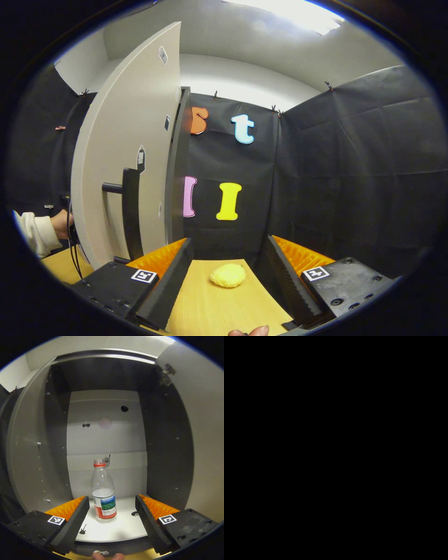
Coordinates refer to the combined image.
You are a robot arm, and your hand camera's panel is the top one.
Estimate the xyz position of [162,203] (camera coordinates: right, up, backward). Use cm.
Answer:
(-17.7, -11.2, -39.3)

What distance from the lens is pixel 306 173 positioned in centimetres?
86.0

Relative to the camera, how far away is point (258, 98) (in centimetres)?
128.8

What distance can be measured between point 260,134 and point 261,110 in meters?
0.273

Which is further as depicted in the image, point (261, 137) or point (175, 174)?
point (261, 137)

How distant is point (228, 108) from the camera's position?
1.148m

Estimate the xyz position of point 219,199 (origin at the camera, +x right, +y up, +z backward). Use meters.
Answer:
(-0.033, -0.263, -1.078)

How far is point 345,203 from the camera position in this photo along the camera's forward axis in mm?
542

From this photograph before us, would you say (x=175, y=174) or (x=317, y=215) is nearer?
(x=175, y=174)

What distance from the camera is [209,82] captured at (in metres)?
1.244

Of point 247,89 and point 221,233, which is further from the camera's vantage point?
point 247,89

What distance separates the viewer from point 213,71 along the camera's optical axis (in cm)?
128.7

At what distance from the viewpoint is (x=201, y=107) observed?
1.081m

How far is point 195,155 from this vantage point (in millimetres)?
1056

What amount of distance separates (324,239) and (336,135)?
2.145ft

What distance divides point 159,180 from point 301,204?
851 millimetres

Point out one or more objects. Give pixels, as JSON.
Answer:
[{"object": "wooden table", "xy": [209, 310]}]

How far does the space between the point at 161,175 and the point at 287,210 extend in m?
0.897
